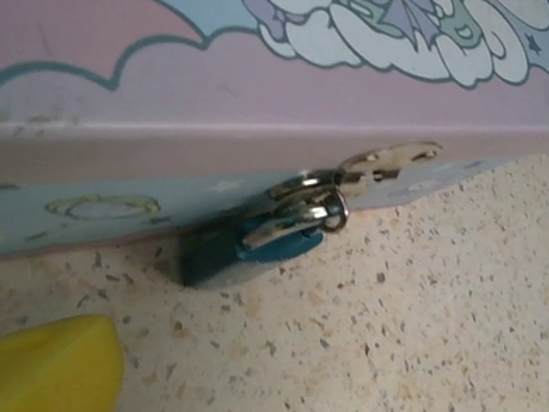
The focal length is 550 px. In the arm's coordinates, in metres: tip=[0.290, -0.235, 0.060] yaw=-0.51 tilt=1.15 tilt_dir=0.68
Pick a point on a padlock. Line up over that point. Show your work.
Padlock: at (260, 239)
Where the gripper would land: (211, 377)
Gap right in the picture ≈ -0.009 m (as if seen from straight overhead; perspective puts the point's pixel right of the landing spot)
Gap up in the picture ≈ 0.022 m
Picture right, in the arm's axes = (cos(yaw), sin(yaw)) = (cos(-0.51), sin(-0.51)) = (0.873, -0.488)
Picture up, in the arm's axes = (-sin(yaw), cos(yaw)) = (0.488, 0.873)
Move = gap right × picture right + gap up × picture up = -0.009 × (0.873, -0.488) + 0.022 × (0.488, 0.873) = (0.003, 0.024) m
Goal = tip + move = (0.290, -0.235) + (0.003, 0.024) = (0.293, -0.211) m
Distance to move = √(0.003² + 0.024²) = 0.024 m
Lined up before the move (within 0.02 m)? 0.024 ≥ 0.02, so no
